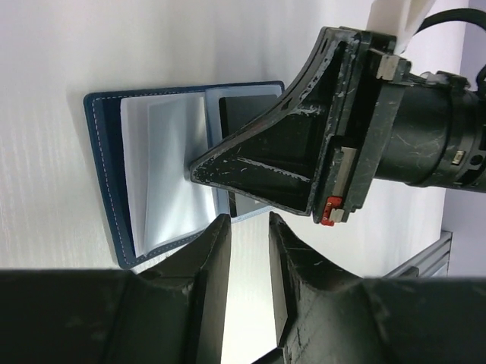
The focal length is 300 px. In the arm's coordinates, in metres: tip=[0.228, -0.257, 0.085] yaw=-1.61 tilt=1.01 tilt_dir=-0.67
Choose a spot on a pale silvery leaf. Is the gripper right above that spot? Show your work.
Pale silvery leaf: at (167, 174)
Where the gripper would land: (178, 202)
Gap right in the picture ≈ -0.008 m
Gap up in the picture ≈ 0.020 m
Picture right, in the arm's axes = (cos(yaw), sin(yaw)) = (cos(-1.61), sin(-1.61)) = (-0.039, -0.999)
Picture up, in the arm's axes = (-sin(yaw), cos(yaw)) = (0.999, -0.039)
Move = gap right × picture right + gap up × picture up = -0.008 × (-0.039, -0.999) + 0.020 × (0.999, -0.039) = (0.020, 0.007) m
New position = tip + move = (0.228, -0.257) + (0.020, 0.007) = (0.248, -0.250) m
Length of the move = √(0.020² + 0.007²) = 0.021 m
Lined up (within 0.02 m)? 0.021 ≥ 0.02, so no
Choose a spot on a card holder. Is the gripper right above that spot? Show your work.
Card holder: at (102, 174)
Where the gripper would land: (178, 202)
Gap right in the picture ≈ -0.047 m
Gap up in the picture ≈ 0.022 m
Picture right, in the arm's axes = (cos(yaw), sin(yaw)) = (cos(-1.61), sin(-1.61)) = (-0.039, -0.999)
Picture up, in the arm's axes = (-sin(yaw), cos(yaw)) = (0.999, -0.039)
Move = gap right × picture right + gap up × picture up = -0.047 × (-0.039, -0.999) + 0.022 × (0.999, -0.039) = (0.024, 0.046) m
New position = tip + move = (0.228, -0.257) + (0.024, 0.046) = (0.252, -0.211) m
Length of the move = √(0.024² + 0.046²) = 0.052 m
Lined up (within 0.02 m)? 0.052 ≥ 0.02, so no
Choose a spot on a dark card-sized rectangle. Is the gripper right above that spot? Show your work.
Dark card-sized rectangle: at (243, 106)
Where the gripper would land: (178, 202)
Gap right in the picture ≈ 0.050 m
Gap up in the picture ≈ 0.067 m
Picture right, in the arm's axes = (cos(yaw), sin(yaw)) = (cos(-1.61), sin(-1.61)) = (-0.039, -0.999)
Picture up, in the arm's axes = (-sin(yaw), cos(yaw)) = (0.999, -0.039)
Move = gap right × picture right + gap up × picture up = 0.050 × (-0.039, -0.999) + 0.067 × (0.999, -0.039) = (0.065, -0.053) m
New position = tip + move = (0.228, -0.257) + (0.065, -0.053) = (0.293, -0.310) m
Length of the move = √(0.065² + (-0.053)²) = 0.084 m
Lined up (within 0.02 m)? 0.084 ≥ 0.02, so no
